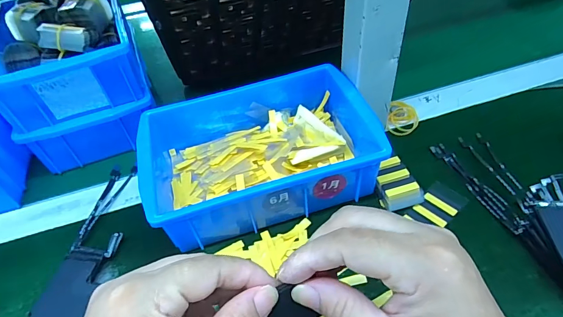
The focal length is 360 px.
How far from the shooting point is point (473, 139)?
0.373 metres

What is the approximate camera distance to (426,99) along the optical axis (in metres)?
0.425

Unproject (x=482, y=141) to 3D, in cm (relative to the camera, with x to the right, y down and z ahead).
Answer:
(20.6, -1.7, 36.9)

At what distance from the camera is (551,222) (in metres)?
0.272

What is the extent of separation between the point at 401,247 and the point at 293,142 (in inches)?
8.45

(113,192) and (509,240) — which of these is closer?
(509,240)

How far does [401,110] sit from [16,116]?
385 mm

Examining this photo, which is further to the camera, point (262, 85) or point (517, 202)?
point (262, 85)

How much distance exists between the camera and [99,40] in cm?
37.3

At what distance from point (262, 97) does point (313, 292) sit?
0.783 feet

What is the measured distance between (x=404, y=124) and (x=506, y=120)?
0.118 meters

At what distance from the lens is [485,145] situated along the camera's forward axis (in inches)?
14.37

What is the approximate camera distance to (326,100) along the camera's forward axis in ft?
1.257

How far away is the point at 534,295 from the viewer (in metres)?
0.263

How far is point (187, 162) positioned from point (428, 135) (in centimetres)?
25.1

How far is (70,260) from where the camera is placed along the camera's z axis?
0.985ft

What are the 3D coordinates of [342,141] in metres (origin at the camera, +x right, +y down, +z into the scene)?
(0.058, -0.016, 0.343)

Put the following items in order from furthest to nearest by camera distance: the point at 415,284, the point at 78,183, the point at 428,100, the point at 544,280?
the point at 428,100 → the point at 78,183 → the point at 544,280 → the point at 415,284

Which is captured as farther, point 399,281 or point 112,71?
point 112,71

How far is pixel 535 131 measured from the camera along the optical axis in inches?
15.01

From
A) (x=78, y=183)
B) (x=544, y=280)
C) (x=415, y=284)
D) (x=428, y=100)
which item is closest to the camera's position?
(x=415, y=284)

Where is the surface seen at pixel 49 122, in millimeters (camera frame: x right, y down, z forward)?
(-222, -34, 345)

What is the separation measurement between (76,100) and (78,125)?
2.5cm
